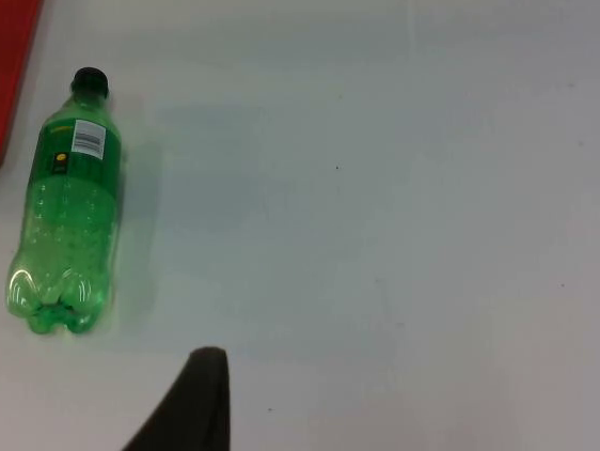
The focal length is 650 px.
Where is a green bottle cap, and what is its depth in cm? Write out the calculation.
Location: (91, 79)
Edge pixels: (74, 78), (106, 83)
Size in the image = sqrt((106 - 74)^2 + (83 - 78)^2) = 32 px
Physical size ≈ 2.7 cm
Distance = focal length * physical size / size in the image = 650 * 2.7 / 32 = 54.8 cm
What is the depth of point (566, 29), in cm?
63.6
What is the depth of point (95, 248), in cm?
44.2
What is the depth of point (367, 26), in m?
0.654
